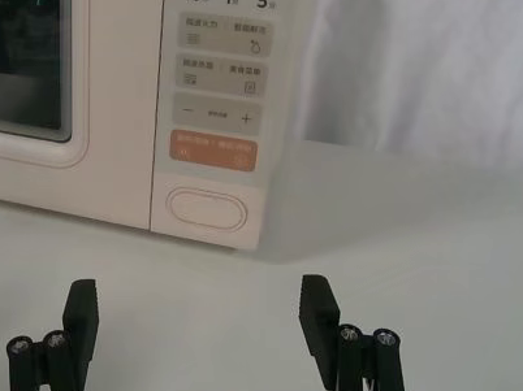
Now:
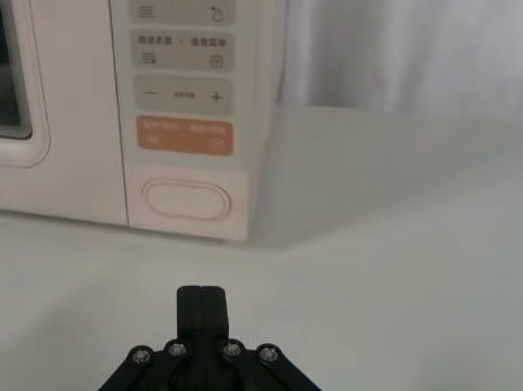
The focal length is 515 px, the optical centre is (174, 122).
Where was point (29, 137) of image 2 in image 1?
[67, 140]
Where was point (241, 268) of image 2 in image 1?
[249, 276]
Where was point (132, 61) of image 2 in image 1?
[174, 80]
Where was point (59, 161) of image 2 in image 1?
[92, 165]
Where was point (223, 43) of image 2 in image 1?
[257, 72]
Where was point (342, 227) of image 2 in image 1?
[339, 249]
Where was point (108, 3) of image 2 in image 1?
[160, 28]
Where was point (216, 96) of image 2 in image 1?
[246, 118]
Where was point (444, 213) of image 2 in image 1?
[429, 244]
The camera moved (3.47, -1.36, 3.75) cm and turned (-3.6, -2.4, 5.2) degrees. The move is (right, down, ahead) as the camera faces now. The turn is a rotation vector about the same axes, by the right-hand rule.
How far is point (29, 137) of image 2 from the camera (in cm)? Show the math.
In image 1: (67, 140)
Lens distortion: small
With the camera's turn undone = (67, 140) rotated by (3.6, 2.4, -5.2) degrees = (90, 116)
Disparity in x = 90 − 29 = 61 px
Pixels from centre = 90 − 174 = -84 px
Depth = (focal length × move right − pixels from centre × move ahead) / disparity = (515 × 3.47 − (-84) × 3.75) / 61 = (1787.05 − (-315)) / 61 = 2102.05 / 61 = 34.5 cm
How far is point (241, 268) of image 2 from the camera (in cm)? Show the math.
In image 1: (249, 276)
Lens distortion: small
With the camera's turn undone = (249, 276) rotated by (3.6, 2.4, -5.2) degrees = (282, 234)
Disparity in x = 282 − 241 = 41 px
Pixels from centre = 282 − 174 = 108 px
Depth = (focal length × move right − pixels from centre × move ahead) / disparity = (515 × 3.47 − 108 × 3.75) / 41 = (1787.05 − 405) / 41 = 1382.05 / 41 = 33.7 cm
